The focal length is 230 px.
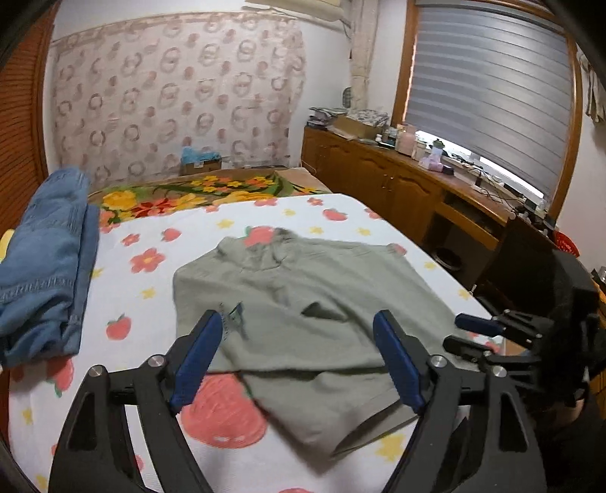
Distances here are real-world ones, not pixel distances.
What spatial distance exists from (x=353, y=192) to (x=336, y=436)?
68.03 inches

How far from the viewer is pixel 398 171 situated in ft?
4.315

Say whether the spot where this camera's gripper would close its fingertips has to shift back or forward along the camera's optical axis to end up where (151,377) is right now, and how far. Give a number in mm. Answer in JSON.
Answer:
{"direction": "back", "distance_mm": 70}

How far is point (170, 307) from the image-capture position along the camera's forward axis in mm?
223

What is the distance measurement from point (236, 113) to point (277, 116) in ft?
1.194

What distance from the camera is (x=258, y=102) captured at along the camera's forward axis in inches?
65.24

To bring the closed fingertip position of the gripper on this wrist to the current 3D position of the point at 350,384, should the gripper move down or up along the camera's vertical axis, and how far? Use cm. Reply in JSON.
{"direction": "down", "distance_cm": 7.7}

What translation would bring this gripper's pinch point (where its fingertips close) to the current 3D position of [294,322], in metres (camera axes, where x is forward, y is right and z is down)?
(0.091, -0.002, 0.031)

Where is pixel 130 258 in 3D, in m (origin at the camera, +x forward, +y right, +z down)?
(0.268, -0.234, 0.005)

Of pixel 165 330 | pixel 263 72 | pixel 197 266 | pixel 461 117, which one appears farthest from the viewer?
pixel 263 72

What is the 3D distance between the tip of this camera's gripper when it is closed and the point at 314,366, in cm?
8.7

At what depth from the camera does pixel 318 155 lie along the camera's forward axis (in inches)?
76.33

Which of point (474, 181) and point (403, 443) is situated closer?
point (403, 443)

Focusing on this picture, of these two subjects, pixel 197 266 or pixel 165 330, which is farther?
pixel 197 266

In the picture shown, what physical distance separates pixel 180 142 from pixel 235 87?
2.074ft

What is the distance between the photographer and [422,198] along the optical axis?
1222 millimetres

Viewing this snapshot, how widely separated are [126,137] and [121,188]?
0.733 metres

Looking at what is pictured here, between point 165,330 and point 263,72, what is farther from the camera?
point 263,72

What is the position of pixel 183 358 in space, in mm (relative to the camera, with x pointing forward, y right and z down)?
(75, -43, 39)

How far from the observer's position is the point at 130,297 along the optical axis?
0.219 m

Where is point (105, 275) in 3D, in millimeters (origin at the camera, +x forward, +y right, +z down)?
(233, -255, 28)

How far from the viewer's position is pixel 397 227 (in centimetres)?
143.8

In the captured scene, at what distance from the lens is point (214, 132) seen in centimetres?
165.4

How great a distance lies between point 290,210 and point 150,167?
5.732ft

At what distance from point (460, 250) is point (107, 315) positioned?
5.903 feet

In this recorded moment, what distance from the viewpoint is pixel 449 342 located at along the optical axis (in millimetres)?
161

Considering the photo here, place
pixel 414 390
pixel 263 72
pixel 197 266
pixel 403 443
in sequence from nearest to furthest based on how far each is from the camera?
pixel 414 390, pixel 403 443, pixel 197 266, pixel 263 72
